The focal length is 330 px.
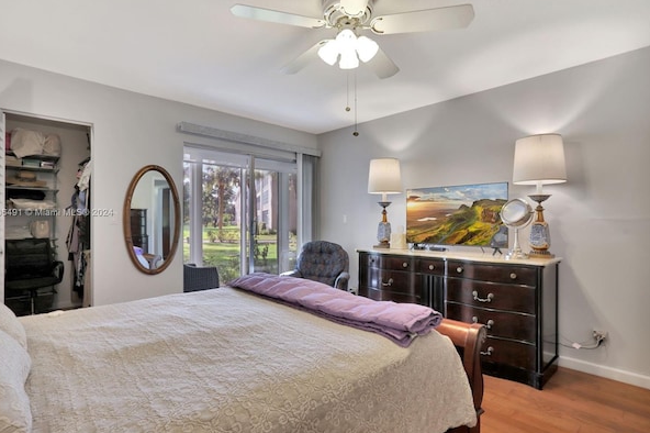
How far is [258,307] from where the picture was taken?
1870mm

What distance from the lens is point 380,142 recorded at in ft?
13.9

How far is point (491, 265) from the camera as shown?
106 inches

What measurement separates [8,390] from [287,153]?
4.21 metres

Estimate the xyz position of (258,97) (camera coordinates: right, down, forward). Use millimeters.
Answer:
(-694, -1246, 3479)

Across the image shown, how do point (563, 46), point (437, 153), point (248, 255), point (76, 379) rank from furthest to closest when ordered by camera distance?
point (248, 255), point (437, 153), point (563, 46), point (76, 379)

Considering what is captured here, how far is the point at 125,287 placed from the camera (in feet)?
10.7

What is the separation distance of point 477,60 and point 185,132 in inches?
117

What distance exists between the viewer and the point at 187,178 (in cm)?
401

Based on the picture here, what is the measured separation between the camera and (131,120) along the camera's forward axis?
131 inches

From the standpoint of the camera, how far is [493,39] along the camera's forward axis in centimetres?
233

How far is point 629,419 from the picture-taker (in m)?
2.10

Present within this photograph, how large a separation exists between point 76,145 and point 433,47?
4.41 m

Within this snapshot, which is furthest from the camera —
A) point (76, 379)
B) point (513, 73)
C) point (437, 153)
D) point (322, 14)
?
point (437, 153)

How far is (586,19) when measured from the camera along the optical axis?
212 cm

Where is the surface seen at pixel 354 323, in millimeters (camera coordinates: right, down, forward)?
(132, 484, 1518)

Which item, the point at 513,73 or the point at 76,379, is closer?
the point at 76,379

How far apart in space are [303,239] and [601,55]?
3714 mm

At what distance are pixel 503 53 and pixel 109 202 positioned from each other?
3.66 m

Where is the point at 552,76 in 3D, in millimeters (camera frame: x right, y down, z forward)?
(1968, -1211, 2883)

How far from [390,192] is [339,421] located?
2.92 m

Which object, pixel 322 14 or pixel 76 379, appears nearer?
pixel 76 379
